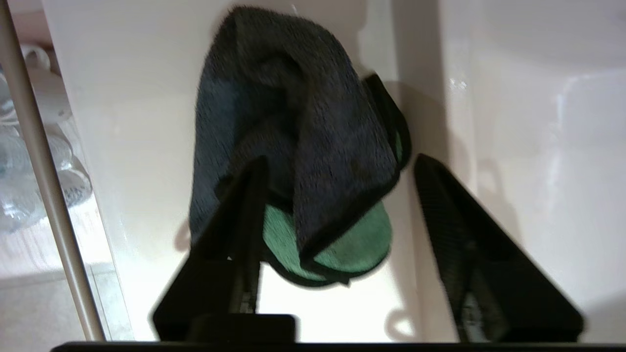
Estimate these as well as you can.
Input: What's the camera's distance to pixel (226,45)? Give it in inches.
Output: 5.6 inches.
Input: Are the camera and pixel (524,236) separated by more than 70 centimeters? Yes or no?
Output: No.
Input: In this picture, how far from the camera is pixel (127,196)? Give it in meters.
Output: 0.217 meters.
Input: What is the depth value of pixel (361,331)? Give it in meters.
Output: 0.258 meters.
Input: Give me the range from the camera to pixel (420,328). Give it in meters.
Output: 0.251 meters.
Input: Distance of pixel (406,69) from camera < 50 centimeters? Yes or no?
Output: Yes.
